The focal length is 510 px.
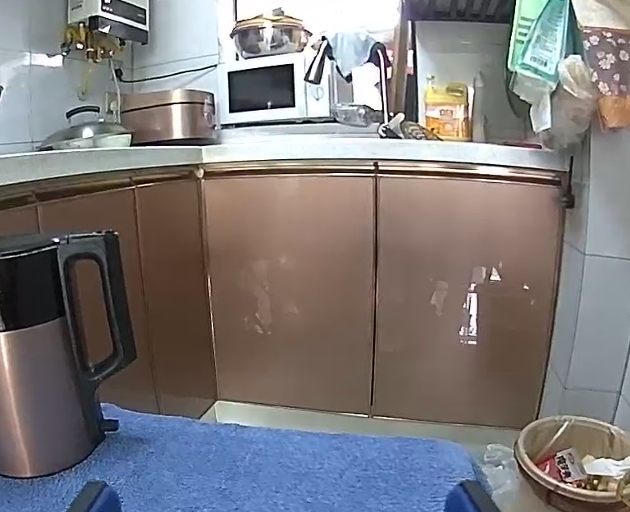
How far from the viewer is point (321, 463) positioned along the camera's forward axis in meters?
0.48

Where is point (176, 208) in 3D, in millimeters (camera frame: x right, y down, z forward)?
(-326, -119, 1171)

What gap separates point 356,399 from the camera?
1309 millimetres

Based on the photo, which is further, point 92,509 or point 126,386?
point 126,386

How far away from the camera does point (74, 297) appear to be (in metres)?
0.48

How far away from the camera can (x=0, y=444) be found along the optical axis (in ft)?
1.39

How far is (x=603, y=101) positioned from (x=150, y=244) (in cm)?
94.9

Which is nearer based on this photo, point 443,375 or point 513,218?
point 513,218

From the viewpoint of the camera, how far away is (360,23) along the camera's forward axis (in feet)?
5.62

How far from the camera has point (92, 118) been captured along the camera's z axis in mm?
1381

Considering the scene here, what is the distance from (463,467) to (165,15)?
1.91m

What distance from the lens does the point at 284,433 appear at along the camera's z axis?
0.54 m

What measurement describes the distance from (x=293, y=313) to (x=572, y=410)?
73.9cm

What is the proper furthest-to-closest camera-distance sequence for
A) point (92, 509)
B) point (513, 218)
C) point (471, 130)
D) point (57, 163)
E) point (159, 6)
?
point (159, 6)
point (471, 130)
point (513, 218)
point (57, 163)
point (92, 509)

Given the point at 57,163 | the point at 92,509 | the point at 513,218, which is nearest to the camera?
the point at 92,509

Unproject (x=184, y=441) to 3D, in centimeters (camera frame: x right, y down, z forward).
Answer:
(-14.6, 20.4, 52.2)

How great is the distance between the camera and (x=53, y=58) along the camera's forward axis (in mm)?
1418

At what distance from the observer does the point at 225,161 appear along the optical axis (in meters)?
1.27

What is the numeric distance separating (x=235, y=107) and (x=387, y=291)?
0.96 meters

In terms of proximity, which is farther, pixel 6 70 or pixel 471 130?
pixel 471 130

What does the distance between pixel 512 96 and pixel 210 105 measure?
1.00 metres

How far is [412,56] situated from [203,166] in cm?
83.7

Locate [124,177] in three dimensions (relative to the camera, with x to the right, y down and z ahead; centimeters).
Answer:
(-37.8, -16.8, 95.9)
